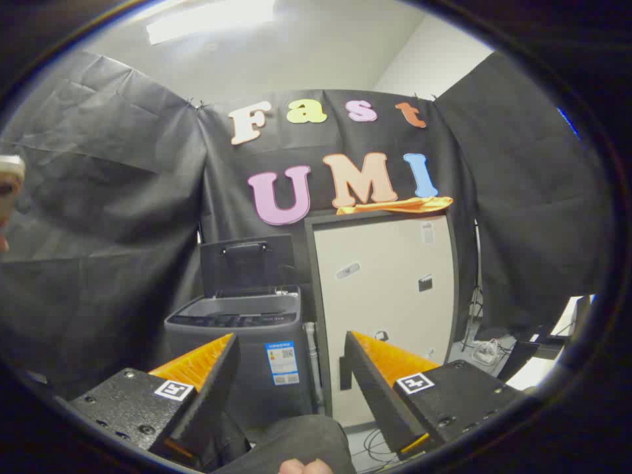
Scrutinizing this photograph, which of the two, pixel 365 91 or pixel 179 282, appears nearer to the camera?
pixel 179 282

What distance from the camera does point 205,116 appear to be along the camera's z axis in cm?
91.0

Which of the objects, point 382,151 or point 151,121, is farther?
point 382,151

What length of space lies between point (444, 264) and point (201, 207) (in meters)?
0.929

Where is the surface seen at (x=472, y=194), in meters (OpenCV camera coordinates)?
(0.913, -0.288, 0.986)

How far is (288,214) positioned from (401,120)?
0.935 metres

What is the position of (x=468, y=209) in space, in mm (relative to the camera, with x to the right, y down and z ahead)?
(863, -188, 985)

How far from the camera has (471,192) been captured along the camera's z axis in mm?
986

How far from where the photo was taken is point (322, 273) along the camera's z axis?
391mm

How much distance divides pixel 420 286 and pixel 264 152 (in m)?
0.917

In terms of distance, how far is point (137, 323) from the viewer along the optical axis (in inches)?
17.57

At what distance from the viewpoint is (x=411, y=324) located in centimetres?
39.4

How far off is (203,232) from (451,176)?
1.309 metres

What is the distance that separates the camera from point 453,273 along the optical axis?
0.410 metres

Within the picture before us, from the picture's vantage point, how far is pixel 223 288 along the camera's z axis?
0.677 meters

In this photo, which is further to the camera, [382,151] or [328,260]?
[382,151]

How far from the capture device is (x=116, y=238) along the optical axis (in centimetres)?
43.8
